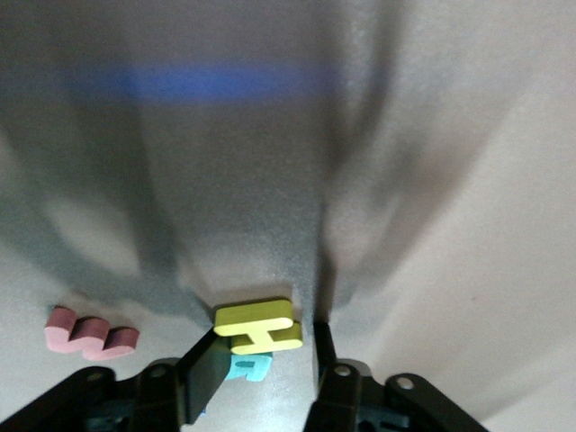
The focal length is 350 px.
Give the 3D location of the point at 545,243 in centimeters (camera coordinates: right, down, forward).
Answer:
(8.6, 0.8, 11.6)

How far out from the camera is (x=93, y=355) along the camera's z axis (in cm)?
14.8

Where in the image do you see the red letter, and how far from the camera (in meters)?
(90,334), 0.138 meters

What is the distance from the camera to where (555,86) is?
2.94 inches

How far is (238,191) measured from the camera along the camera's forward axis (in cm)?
9.3

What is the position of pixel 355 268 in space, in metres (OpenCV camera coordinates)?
(0.023, 0.017, 0.123)

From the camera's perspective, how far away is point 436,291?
0.447ft

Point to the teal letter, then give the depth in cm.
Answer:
(249,366), 16.3 cm

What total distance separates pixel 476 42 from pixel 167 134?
6.7 centimetres

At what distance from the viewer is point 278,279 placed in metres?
0.126

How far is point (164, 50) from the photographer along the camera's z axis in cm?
6.6

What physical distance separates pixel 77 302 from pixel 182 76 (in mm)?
106

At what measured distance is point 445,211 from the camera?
10.3 cm

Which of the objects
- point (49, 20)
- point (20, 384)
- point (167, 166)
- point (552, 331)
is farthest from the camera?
point (20, 384)

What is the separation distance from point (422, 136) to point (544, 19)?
3.0cm

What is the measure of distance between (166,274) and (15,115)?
64 millimetres

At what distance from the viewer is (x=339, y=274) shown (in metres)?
0.125

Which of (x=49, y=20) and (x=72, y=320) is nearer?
(x=49, y=20)

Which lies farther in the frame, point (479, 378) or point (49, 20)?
point (479, 378)
